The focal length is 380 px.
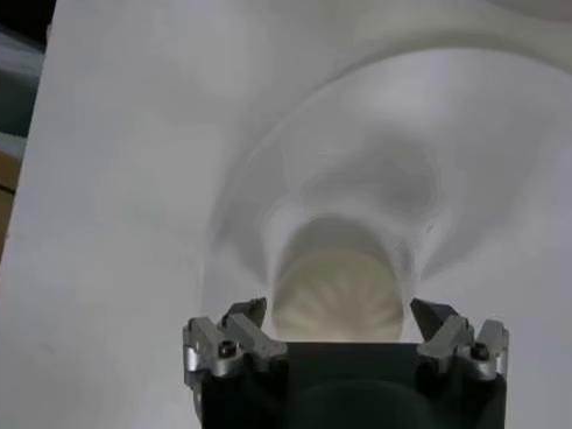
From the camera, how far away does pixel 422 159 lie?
0.236m

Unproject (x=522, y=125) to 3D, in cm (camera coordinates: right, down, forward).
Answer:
(14.9, -5.6, 22.6)

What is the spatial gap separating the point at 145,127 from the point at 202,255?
0.092 meters

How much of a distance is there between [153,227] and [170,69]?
105 mm

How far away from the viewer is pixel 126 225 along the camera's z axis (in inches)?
10.28

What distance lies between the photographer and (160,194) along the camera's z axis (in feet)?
0.851

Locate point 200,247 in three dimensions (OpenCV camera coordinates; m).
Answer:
(-0.055, 0.022, 0.257)

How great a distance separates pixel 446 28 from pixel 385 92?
0.069 metres

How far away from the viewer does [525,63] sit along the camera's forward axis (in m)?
0.216

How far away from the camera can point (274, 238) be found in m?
0.242

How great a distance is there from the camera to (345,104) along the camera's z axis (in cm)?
22.9

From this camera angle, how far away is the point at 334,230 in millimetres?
244

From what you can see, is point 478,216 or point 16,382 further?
point 16,382

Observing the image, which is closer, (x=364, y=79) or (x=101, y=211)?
(x=364, y=79)

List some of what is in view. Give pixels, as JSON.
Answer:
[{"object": "bun", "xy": [337, 295]}]

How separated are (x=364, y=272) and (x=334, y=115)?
0.323 feet

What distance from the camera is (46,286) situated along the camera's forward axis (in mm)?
265
